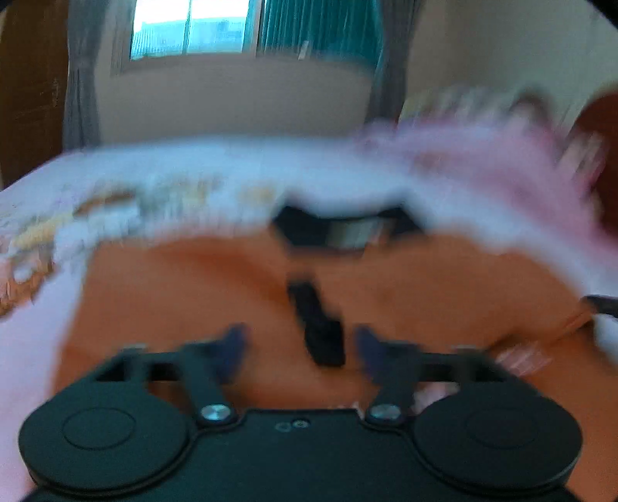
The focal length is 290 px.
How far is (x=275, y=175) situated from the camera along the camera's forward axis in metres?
0.514

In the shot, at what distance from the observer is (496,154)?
526mm

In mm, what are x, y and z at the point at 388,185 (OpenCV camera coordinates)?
(166, -150, 534)

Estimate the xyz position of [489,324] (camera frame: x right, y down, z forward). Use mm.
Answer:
(150, 50, 193)

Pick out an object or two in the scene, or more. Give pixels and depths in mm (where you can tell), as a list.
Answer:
- bright window (189, 28)
- bed (34, 347)
- small shirt (201, 293): 199 mm
- black cuff (318, 328): 165 mm

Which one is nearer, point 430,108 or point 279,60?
point 430,108

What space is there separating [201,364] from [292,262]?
0.166 meters

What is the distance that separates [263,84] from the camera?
1351 millimetres

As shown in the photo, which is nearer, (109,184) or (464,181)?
(109,184)

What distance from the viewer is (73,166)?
57.3 cm

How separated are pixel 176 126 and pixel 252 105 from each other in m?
0.435

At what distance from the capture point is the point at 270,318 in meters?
0.181

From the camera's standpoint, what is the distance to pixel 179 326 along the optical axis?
16.7cm

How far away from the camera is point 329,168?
0.605 metres

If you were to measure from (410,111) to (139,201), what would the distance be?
2.894 feet

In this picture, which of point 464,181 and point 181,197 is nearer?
point 181,197

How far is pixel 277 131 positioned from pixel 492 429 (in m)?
1.644

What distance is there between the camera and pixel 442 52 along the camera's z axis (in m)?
1.369
